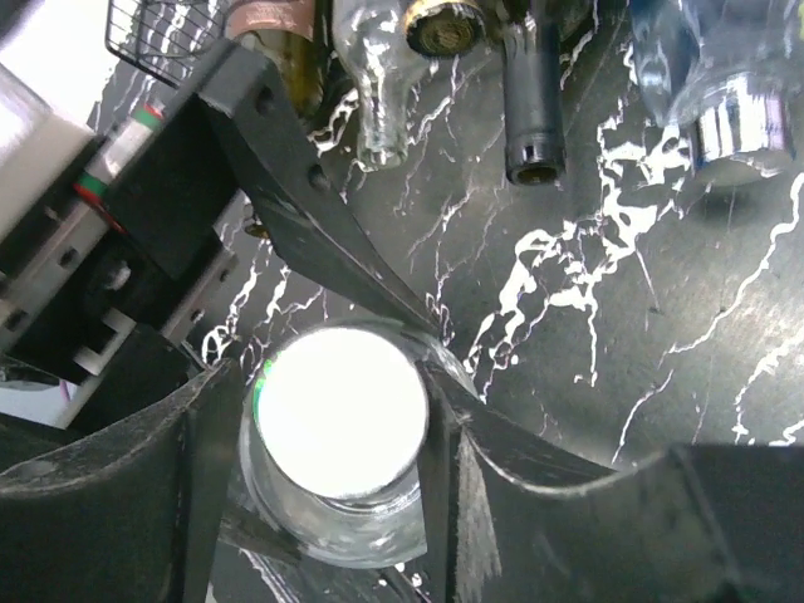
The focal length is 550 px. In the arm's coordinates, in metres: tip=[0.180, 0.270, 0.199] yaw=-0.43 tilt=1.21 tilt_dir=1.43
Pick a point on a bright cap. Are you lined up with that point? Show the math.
Bright cap: at (341, 402)
Where the gripper would land if it went straight down: (541, 405)
Gap right in the image: about 0.023 m, after correcting for the viewing angle (in raw pixels, the point is left of the landing spot)
Gap up in the image: about -0.012 m
Image right, in the arm's axes = (cos(yaw), sin(yaw)) = (cos(-0.43), sin(-0.43)) = (0.909, -0.417)
Image up, in the arm's axes = (-sin(yaw), cos(yaw)) = (0.417, 0.909)
Move = gap right * image right + gap up * image up = 0.023 * (0.909, -0.417) + (-0.012) * (0.417, 0.909) = (0.016, -0.020) m
Goal = tip + move = (0.180, 0.270) + (0.016, -0.020) = (0.196, 0.250) m
Length of the move = sqrt(0.016^2 + (-0.020)^2) = 0.026 m
Lined up (within 0.02 m)? 0.026 >= 0.02, so no
